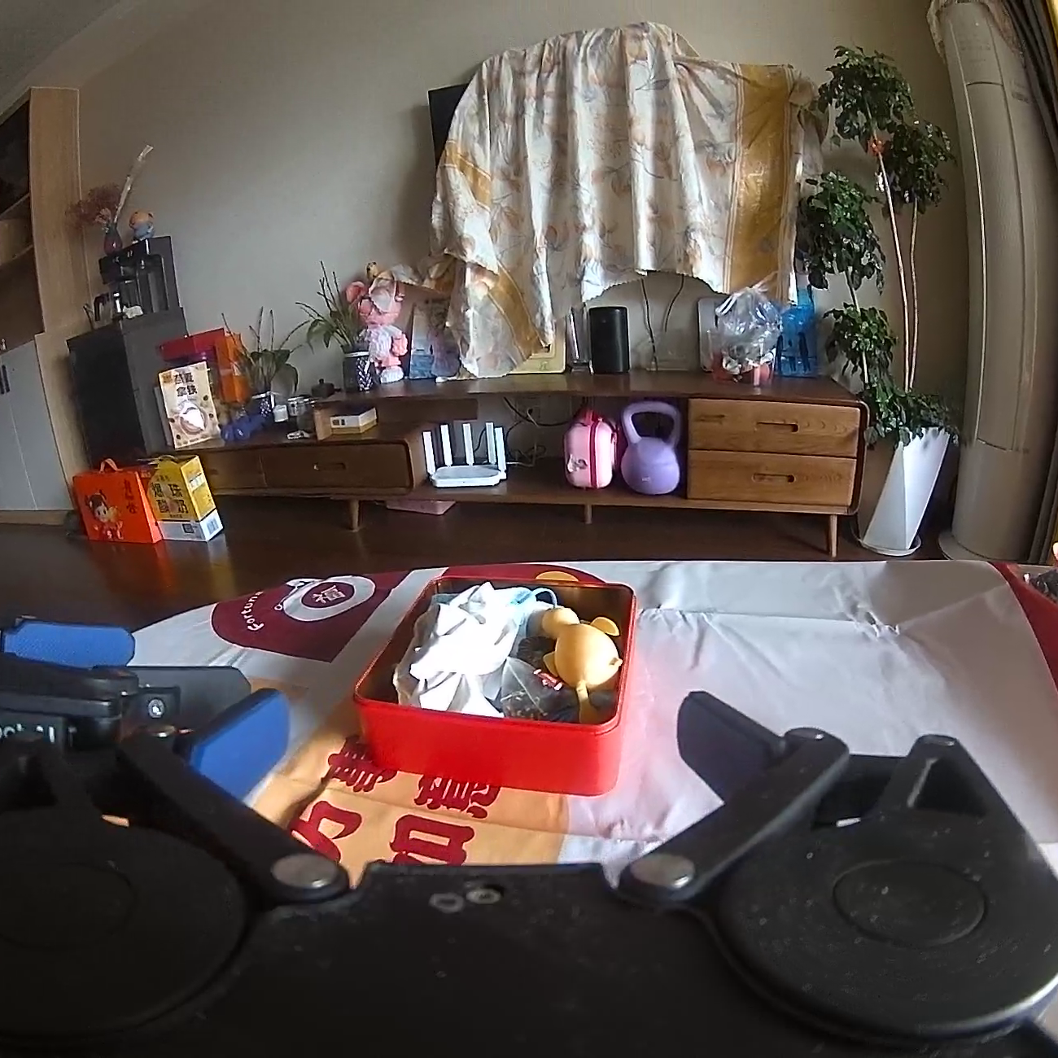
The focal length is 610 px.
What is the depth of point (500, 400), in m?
2.036
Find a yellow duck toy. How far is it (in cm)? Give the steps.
Position in the image: (582, 659)
Edges: (545, 667), (622, 662)
Size in the image = sqrt((622 - 545)^2 + (667 - 662)^2) = 77 px
Real size: about 5.6 cm
Distance = focal length * real size / size in the image = 610 * 5.6 / 77 = 44.4 cm
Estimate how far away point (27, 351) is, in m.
2.227
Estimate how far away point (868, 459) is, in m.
1.481
